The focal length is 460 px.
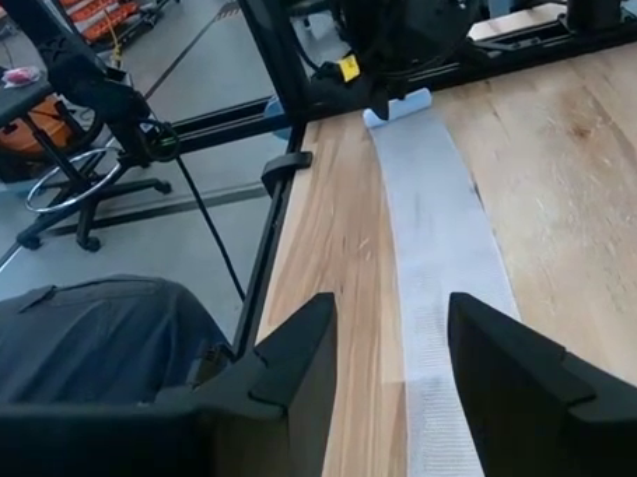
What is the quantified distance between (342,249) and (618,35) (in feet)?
1.31

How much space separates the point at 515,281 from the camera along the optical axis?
0.989 ft

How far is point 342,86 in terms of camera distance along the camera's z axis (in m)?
0.40

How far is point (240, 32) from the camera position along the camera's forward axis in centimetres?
351.2

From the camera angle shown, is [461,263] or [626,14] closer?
[461,263]

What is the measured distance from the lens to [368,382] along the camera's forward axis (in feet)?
0.94

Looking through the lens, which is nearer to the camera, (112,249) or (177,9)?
(112,249)

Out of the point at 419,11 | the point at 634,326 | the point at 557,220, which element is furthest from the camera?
the point at 419,11

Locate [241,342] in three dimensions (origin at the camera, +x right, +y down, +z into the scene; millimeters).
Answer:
(-57, 79, 350)

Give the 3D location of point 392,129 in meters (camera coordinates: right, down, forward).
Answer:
(0.084, -0.122, 0.503)

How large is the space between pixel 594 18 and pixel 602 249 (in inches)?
13.04

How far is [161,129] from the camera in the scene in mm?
655

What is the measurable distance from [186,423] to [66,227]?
2.37 meters

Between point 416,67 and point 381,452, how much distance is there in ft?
1.08

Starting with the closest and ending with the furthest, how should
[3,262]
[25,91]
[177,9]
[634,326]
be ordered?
[634,326]
[25,91]
[3,262]
[177,9]

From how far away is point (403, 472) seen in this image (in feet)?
0.78

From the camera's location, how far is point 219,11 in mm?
4073

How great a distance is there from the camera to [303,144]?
0.55m

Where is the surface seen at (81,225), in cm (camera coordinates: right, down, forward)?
(-96.5, -5.2, 193.5)

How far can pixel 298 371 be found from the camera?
0.07 metres

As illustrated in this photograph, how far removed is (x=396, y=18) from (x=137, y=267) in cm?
153.3

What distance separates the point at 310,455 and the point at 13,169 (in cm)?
284.5

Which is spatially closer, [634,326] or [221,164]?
[634,326]
